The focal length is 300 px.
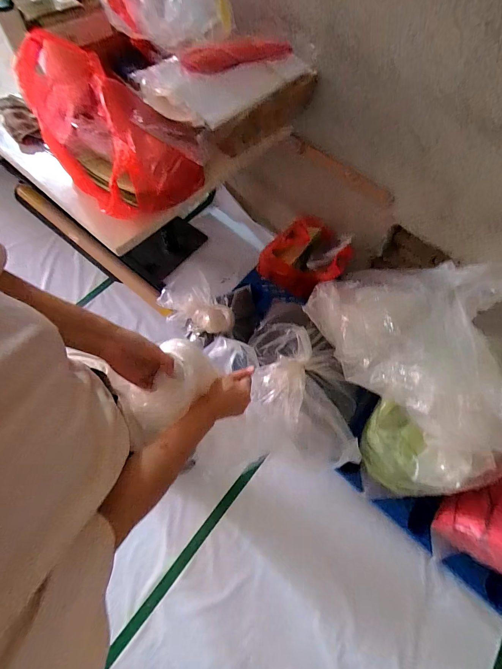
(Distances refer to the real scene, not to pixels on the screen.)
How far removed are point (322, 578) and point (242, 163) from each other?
158.1 centimetres

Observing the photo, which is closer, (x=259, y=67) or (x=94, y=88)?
(x=94, y=88)

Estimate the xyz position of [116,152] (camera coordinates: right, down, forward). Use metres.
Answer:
(-0.331, -0.446, 0.741)

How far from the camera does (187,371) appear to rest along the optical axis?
0.48 metres

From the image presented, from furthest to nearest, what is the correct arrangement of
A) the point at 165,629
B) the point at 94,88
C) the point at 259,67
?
the point at 165,629, the point at 259,67, the point at 94,88

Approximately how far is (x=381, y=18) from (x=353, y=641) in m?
2.01

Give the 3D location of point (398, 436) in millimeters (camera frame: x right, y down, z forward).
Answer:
(487, 339, 1002)

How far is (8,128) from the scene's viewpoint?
889mm

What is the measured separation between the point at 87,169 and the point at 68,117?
6.35 inches

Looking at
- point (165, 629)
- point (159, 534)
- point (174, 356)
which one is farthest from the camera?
point (159, 534)

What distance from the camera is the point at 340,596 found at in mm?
1183

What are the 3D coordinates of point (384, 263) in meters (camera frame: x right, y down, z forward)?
(0.628, -0.332, 1.420)

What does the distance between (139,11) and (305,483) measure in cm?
172.1

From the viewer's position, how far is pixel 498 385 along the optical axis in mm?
794

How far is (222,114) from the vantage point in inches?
30.62

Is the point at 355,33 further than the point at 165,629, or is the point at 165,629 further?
the point at 165,629

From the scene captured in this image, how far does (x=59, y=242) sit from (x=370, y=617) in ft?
7.35

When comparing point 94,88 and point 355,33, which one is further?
point 355,33

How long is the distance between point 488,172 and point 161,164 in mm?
1009

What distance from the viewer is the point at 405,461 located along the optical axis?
0.99 metres

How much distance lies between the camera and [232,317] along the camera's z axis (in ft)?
3.98

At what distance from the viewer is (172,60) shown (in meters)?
0.77

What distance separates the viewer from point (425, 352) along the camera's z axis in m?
0.90
